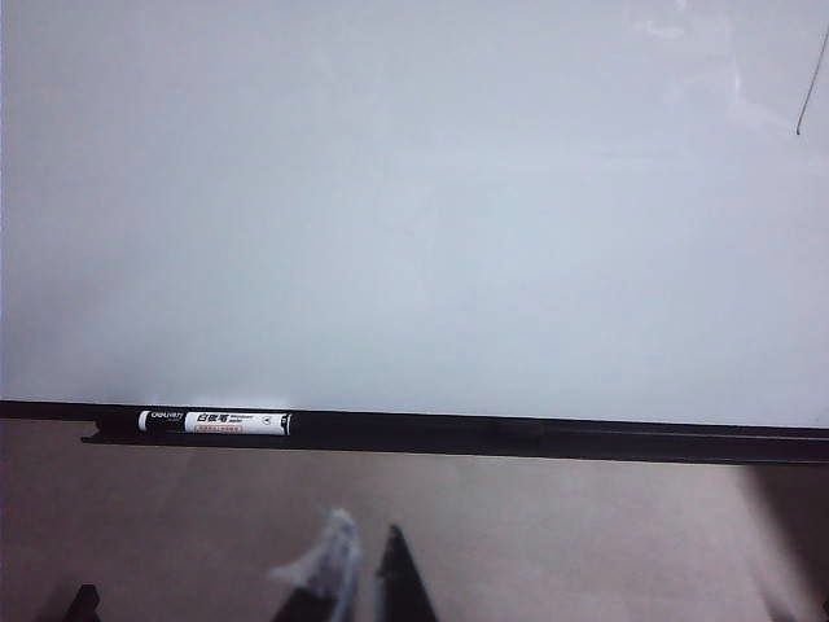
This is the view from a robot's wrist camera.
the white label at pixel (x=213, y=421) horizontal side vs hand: left
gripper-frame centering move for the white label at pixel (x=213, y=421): 0.152 m left, 0.206 m down
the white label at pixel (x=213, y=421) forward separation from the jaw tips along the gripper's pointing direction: 0.280 m
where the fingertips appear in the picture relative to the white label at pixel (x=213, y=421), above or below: below
